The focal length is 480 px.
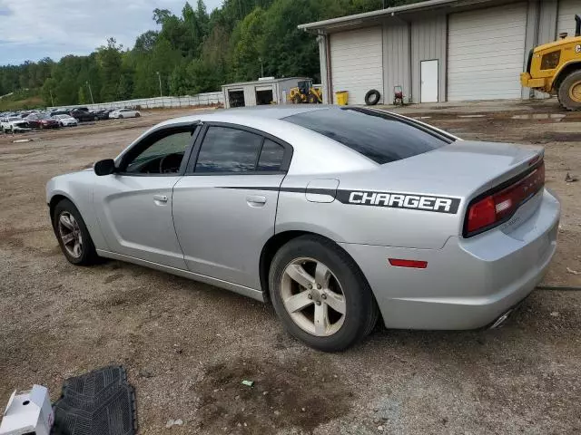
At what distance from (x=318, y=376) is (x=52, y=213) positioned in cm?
354

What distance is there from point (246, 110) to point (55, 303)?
2266mm

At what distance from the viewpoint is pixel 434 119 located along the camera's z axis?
17.3 m

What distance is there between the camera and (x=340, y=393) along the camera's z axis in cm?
257

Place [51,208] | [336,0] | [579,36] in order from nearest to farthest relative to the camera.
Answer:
[51,208] → [579,36] → [336,0]

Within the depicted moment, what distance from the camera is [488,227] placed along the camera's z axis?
2416 mm

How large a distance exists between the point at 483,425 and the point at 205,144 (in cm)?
248

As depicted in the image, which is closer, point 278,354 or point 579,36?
point 278,354

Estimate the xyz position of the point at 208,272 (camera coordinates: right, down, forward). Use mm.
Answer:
(-593, 396, 3484)

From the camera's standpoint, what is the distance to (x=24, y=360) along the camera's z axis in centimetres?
317

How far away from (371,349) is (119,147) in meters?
16.9

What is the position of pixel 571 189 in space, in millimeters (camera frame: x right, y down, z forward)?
(3579, -353, 6152)

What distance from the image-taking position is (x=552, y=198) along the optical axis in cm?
319

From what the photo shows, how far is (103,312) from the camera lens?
381 centimetres

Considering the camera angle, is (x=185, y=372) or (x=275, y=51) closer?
(x=185, y=372)

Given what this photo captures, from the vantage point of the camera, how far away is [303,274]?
9.51 ft

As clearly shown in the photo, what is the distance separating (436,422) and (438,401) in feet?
0.56

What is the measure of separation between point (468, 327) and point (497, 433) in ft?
1.64

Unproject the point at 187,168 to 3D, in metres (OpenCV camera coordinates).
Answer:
(-0.76, -0.36, 3.55)

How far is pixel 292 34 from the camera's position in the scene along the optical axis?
7675 centimetres

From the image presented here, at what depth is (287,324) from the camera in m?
3.08

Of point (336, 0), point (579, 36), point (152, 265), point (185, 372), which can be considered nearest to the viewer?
point (185, 372)

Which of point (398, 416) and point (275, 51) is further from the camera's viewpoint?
point (275, 51)
